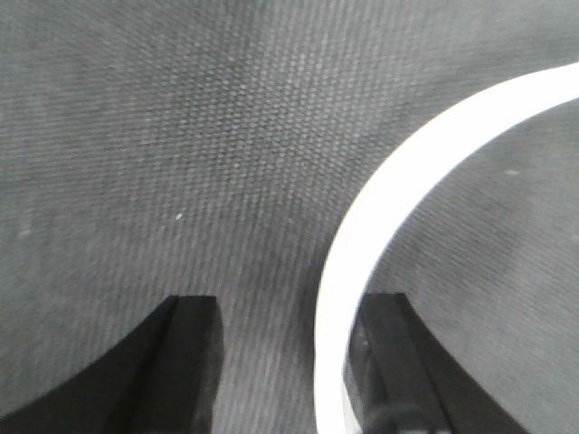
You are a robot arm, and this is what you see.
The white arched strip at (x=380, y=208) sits 11.8 cm from the camera.
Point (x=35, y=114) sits 12.0 cm from the camera.
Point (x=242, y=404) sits 14.1 cm from the camera.
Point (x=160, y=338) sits 8.8 cm from the camera.
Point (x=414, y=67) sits 12.6 cm from the camera.
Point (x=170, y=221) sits 13.2 cm from the camera.
